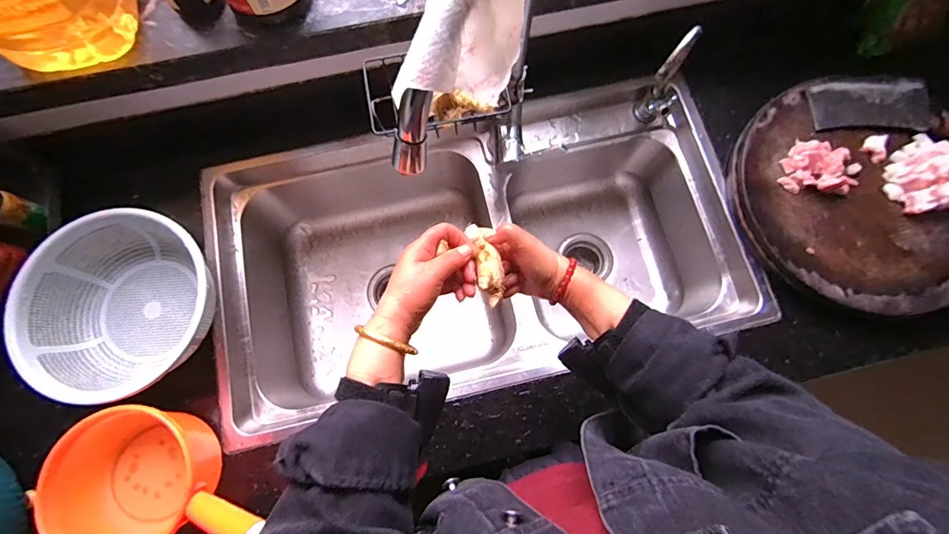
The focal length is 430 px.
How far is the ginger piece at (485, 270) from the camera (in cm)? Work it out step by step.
Endpoints: (474, 224), (494, 307)
Physical span ≈ 8.8 cm
Span in the image = √((494 - 474)² + (307 - 224)²) = 85 px
Distance from the camera = focal length × physical span / span in the image = 430 × 8.8 / 85 = 44.5 cm
